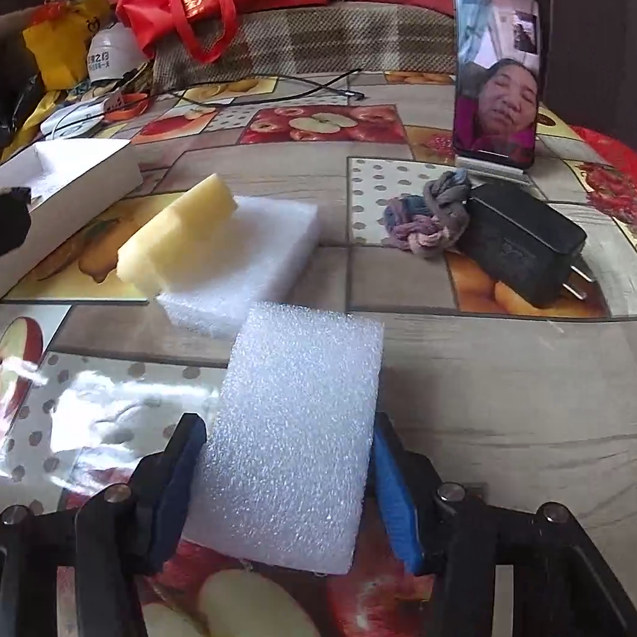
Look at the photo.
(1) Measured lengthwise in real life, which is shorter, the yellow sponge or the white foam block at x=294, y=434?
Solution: yellow sponge
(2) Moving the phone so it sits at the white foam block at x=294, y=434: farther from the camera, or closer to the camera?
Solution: closer
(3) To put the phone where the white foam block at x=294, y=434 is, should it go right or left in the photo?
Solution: left
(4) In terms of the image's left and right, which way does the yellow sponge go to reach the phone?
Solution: right
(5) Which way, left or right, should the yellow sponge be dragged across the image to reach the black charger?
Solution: right
